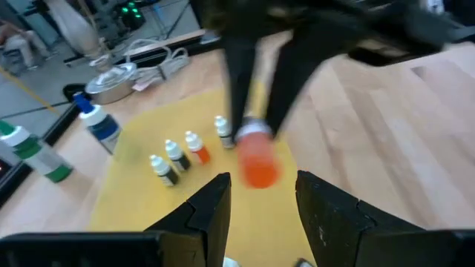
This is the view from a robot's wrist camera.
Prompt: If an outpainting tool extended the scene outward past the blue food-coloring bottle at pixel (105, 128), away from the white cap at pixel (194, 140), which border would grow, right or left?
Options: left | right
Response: left

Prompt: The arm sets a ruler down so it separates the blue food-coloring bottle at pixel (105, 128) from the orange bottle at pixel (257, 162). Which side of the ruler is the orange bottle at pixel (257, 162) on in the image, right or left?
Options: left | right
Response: right

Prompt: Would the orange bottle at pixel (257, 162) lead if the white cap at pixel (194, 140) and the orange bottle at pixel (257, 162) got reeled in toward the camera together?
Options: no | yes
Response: yes

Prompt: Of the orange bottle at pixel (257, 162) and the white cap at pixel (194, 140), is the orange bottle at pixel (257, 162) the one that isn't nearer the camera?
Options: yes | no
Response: no

